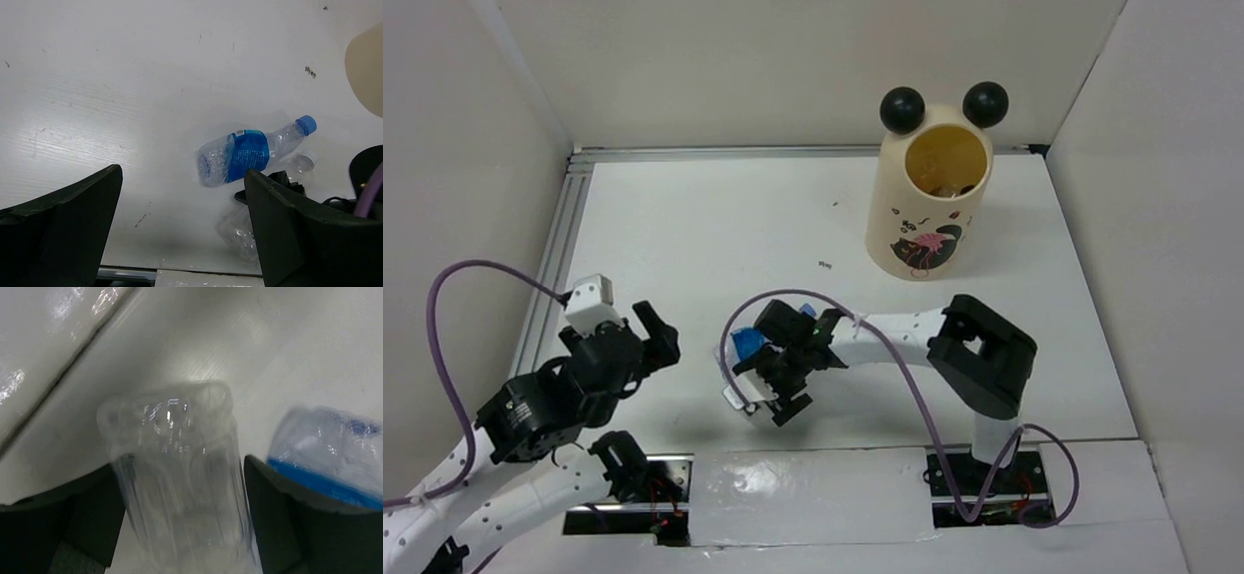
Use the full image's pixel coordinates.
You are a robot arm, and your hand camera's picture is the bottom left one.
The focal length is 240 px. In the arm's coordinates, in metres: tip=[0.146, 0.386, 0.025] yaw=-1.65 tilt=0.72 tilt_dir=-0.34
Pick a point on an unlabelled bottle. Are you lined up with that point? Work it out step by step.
Unlabelled bottle: at (179, 490)
Where the gripper would land if lowered vertically: (184, 454)
Error right in the image ≈ -0.003 m
Error up in the image ≈ -0.027 m
Image right, in the arm's axes = (cos(yaw), sin(yaw)) = (cos(-1.65), sin(-1.65)) = (-0.079, -0.997)
Image up, in the arm's axes = (-sin(yaw), cos(yaw)) = (0.997, -0.079)
Move = error right × image right + error up × image up = -0.003 × (-0.079, -0.997) + (-0.027) × (0.997, -0.079) = (-0.027, 0.005) m
Target = tip + move = (0.146, 0.386) + (-0.027, 0.005) = (0.119, 0.391) m
Length of the move = √((-0.027)² + 0.005²) = 0.027 m
Lined up (within 0.02 m)? 0.027 ≥ 0.02, so no
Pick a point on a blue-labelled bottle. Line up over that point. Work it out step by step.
Blue-labelled bottle: at (332, 461)
Where the gripper would land if lowered vertically: (184, 454)
Error right in the image ≈ 0.087 m
Error up in the image ≈ 0.000 m
Image right, in the arm's axes = (cos(yaw), sin(yaw)) = (cos(-1.65), sin(-1.65)) = (-0.079, -0.997)
Image up, in the arm's axes = (-sin(yaw), cos(yaw)) = (0.997, -0.079)
Move = error right × image right + error up × image up = 0.087 × (-0.079, -0.997) + 0.000 × (0.997, -0.079) = (-0.007, -0.087) m
Target = tip + move = (0.146, 0.386) + (-0.007, -0.087) = (0.139, 0.299) m
Length of the move = √((-0.007)² + (-0.087)²) = 0.087 m
Already lined up (within 0.02 m)? 0.087 ≥ 0.02, so no
